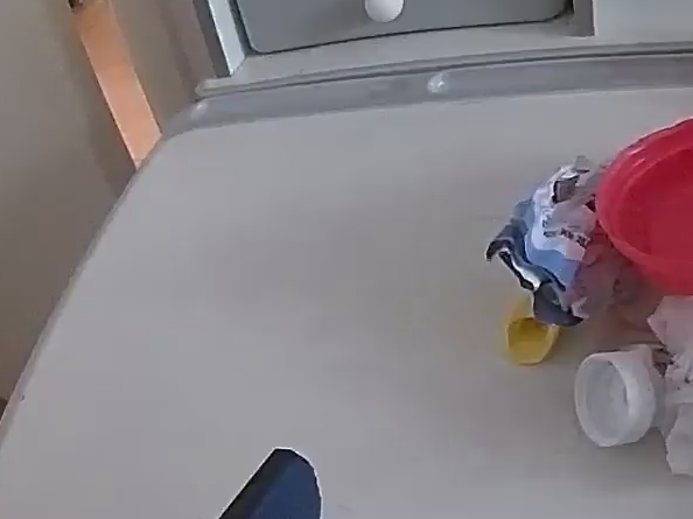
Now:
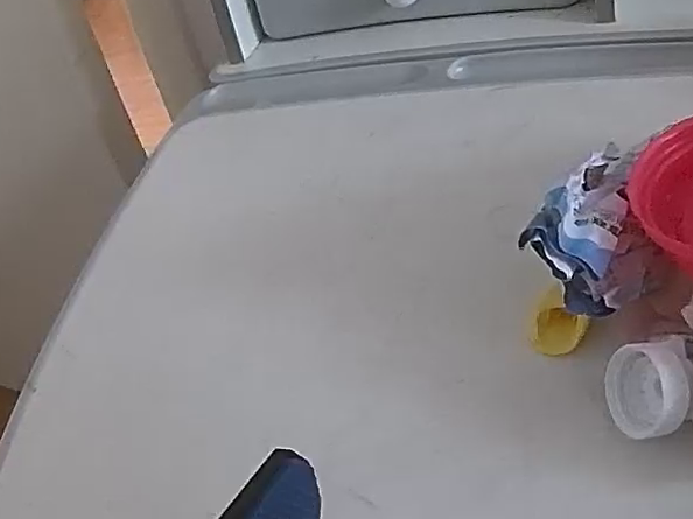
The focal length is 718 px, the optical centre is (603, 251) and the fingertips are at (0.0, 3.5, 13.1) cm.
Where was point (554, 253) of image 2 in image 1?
[521, 264]
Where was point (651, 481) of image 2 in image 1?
[623, 486]
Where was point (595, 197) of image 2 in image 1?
[565, 209]
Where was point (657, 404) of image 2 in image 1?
[623, 411]
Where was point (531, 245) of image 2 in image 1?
[499, 256]
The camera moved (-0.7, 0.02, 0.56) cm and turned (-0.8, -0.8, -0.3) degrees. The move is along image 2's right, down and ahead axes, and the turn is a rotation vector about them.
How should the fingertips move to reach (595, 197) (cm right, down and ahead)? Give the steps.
In image 1: (565, 209)
Lens distortion: small
Corrected for the turn = (565, 209) rotated by (0.8, 0.8, 0.3) degrees = (575, 199)
Parallax in x = 575 - 595 = -20 px
Pixels from centre = 575 - 603 = -28 px
Depth = (focal length × move right - pixels from centre × move ahead) / parallax = (718 × (-0.7) - (-28) × 0.56) / (-20) = (-502.6 - (-15.68)) / (-20) = -486.92 / (-20) = 24.3 cm
Right of the camera = (x - centre x) × depth / focal length = (595 - 603) × 24.3 / 718 = -0.3 cm
Down from the camera = (y - centre y) × depth / focal length = (197 - 251) × 24.3 / 718 = -1.8 cm
Offset = (right, down, depth) - fingertips = (-0.3, -1.8, 24.3) - (0.0, 3.5, 13.1) = (-0.3, -5.3, 11.2) cm
Between the fingers? no
